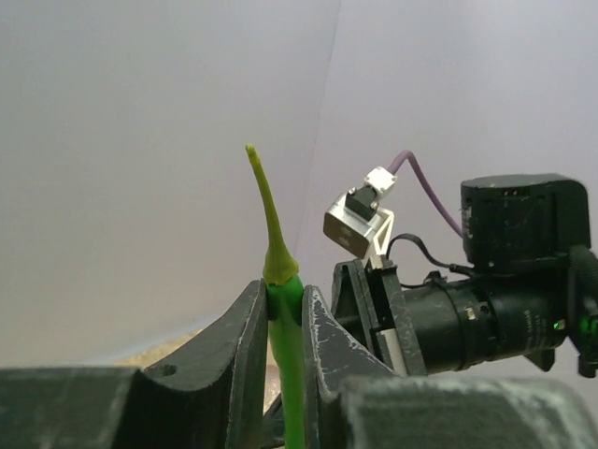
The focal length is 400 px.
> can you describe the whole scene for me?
dark gripper fingers in the foreground are pinching a slim green object with a yellowish-green stem pointing up. behind it on the right is a black robot arm with a small silver box-shaped device and a purple cable. the background is a plain pale grey wall.
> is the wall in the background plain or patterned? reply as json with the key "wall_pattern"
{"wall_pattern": "plain"}
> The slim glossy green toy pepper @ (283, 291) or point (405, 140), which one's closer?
The slim glossy green toy pepper @ (283, 291)
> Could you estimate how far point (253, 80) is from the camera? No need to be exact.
675 millimetres
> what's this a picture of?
a dark gripper is holding a slim green pepper-like object upright, with part of a black robot arm behind it.
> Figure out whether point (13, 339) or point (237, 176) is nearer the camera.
Point (13, 339)
